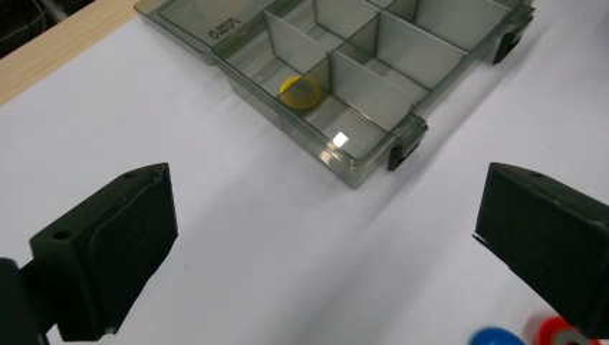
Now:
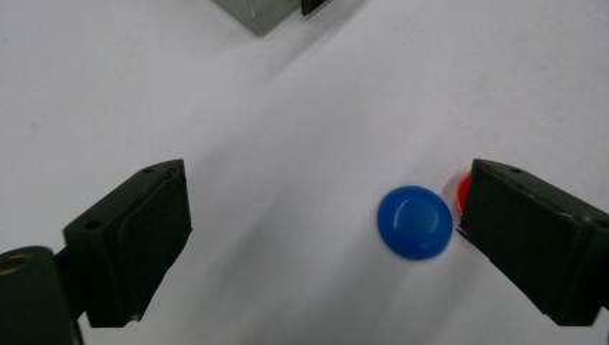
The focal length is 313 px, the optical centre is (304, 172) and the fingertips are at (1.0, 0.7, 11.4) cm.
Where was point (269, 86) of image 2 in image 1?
[365, 233]
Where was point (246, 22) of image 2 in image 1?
[342, 176]
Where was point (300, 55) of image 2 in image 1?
[388, 204]
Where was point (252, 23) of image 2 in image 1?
[349, 181]
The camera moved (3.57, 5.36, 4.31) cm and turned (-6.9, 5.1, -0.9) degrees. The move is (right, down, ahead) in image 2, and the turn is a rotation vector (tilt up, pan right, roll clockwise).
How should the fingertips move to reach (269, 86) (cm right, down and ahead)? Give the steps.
Match in image 1: (365, 233)
Lens distortion: small
Corrected for the turn = (365, 233) rotated by (6.9, -5.1, 0.9) degrees = (335, 195)
Shift in y = 195 − 86 = 109 px
Pixels from centre = 195 − 172 = 23 px
Depth = (focal length × move down − pixels from centre × move ahead) ÷ shift = (313 × 5.36 − 23 × 4.31) ÷ 109 = (1677.68 − 99.13) ÷ 109 = 1578.55 ÷ 109 = 14.5 cm
Right of the camera = (x − centre x) × depth ÷ focal length = (269 − 304) × 14.5 ÷ 313 = -1.6 cm
Down from the camera = (y − centre y) × depth ÷ focal length = (86 − 172) × 14.5 ÷ 313 = -4.0 cm
From the fingertips = (right, down, depth) − fingertips = (-1.6, -4.0, 14.5) − (1.0, 0.7, 11.4) = (-2.6, -4.7, 3.1) cm
Between the fingers? no
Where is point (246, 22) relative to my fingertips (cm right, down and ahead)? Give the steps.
Match in image 1: (342, 176)
Lens distortion: small
Corrected for the turn = (342, 176) rotated by (6.9, -5.1, 0.9) degrees = (314, 139)
Shift in y = 139 − 22 = 117 px
Pixels from centre = 139 − 172 = -33 px
Depth = (focal length × move down − pixels from centre × move ahead) ÷ shift = (313 × 5.36 − (-33) × 4.31) ÷ 117 = (1677.68 − (-142.23)) ÷ 117 = 1819.91 ÷ 117 = 15.6 cm
Right of the camera = (x − centre x) × depth ÷ focal length = (246 − 304) × 15.6 ÷ 313 = -2.9 cm
Down from the camera = (y − centre y) × depth ÷ focal length = (22 − 172) × 15.6 ÷ 313 = -7.5 cm
From the fingertips = (right, down, depth) − fingertips = (-2.9, -7.5, 15.6) − (1.0, 0.7, 11.4) = (-3.9, -8.2, 4.2) cm
Between the fingers? no
